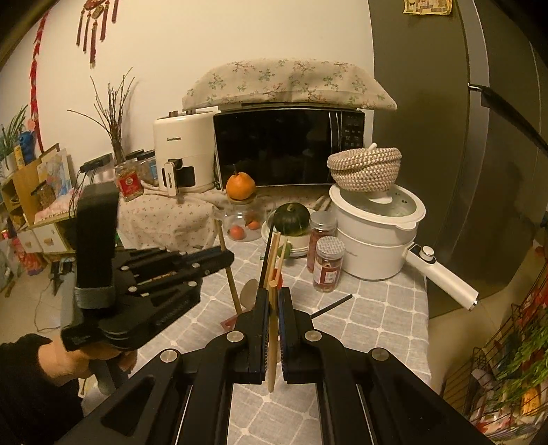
depth order the white air fryer at (184, 151) vs the spot at (192, 269) - farther: white air fryer at (184, 151)
depth order the spot at (325, 280) vs the red label at (128, 182) - farther: red label at (128, 182)
depth order the spot at (286, 362) vs the spot at (124, 355) - farther: spot at (124, 355)
